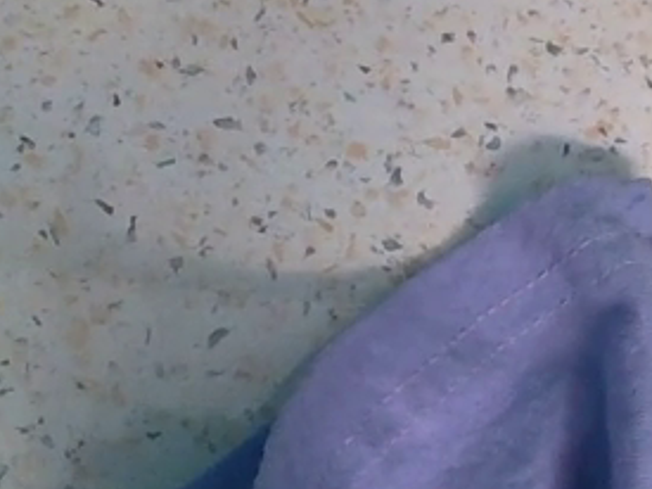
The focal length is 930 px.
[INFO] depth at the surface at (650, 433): 16.1 cm
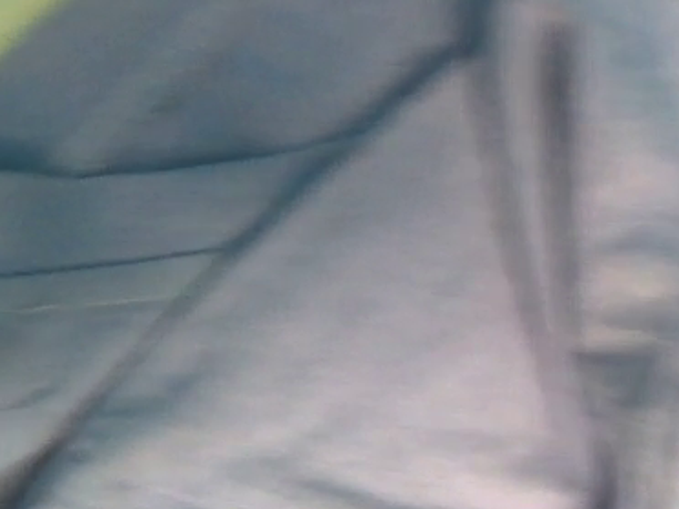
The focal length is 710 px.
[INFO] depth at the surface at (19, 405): 13.2 cm
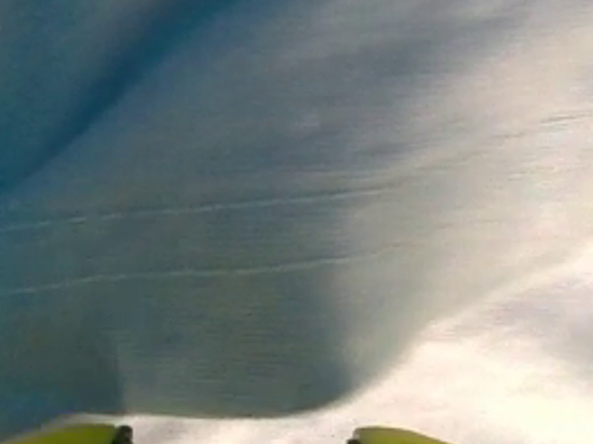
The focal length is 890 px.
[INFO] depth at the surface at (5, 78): 9.5 cm
